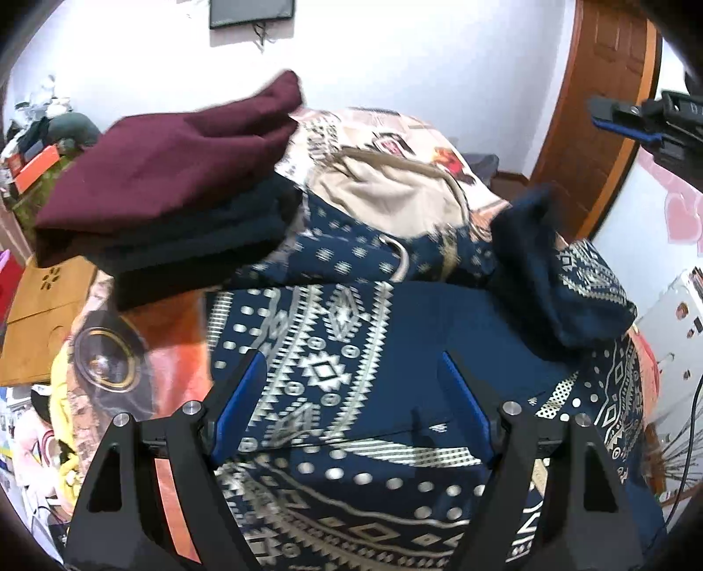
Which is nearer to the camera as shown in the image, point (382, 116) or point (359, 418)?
point (359, 418)

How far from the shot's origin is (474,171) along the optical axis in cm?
136.4

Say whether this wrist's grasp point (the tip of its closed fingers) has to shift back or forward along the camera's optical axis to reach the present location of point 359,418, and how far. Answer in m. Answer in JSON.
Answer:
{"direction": "forward", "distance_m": 0.041}

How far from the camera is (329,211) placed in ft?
1.06

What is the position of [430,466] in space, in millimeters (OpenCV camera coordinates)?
(51, 118, 140)

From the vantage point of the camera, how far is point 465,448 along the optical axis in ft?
0.48

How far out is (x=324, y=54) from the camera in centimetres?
94.8

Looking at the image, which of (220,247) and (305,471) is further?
(220,247)

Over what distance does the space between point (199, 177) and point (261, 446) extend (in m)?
0.19

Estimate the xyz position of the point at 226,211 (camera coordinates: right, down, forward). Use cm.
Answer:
(-11.5, -6.7, 22.3)

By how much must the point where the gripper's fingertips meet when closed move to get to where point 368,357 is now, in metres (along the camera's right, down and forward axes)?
(0.014, 0.025, 0.085)

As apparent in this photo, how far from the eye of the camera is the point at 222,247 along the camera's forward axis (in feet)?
0.81

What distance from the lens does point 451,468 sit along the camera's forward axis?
13.7cm

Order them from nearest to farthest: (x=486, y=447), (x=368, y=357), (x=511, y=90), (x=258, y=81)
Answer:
(x=486, y=447) → (x=368, y=357) → (x=258, y=81) → (x=511, y=90)

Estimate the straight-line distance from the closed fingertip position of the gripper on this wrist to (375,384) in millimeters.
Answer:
80

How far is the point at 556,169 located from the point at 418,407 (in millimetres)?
2153

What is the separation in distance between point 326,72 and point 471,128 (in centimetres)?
100.8

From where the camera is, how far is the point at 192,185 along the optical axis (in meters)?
0.16

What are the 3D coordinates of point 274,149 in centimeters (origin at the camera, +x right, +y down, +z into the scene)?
(-6.8, -11.8, 20.8)

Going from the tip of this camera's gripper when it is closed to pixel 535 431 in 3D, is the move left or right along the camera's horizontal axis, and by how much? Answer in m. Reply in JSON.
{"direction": "right", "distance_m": 0.054}

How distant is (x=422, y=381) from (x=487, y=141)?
6.404 feet

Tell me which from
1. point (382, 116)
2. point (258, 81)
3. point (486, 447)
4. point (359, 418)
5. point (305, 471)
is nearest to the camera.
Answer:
point (486, 447)

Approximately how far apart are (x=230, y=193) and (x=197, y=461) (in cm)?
20.6

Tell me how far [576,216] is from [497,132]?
0.82 meters

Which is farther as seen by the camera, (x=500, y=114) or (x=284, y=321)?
(x=500, y=114)

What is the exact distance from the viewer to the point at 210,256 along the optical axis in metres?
0.26

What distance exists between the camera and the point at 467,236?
0.808ft
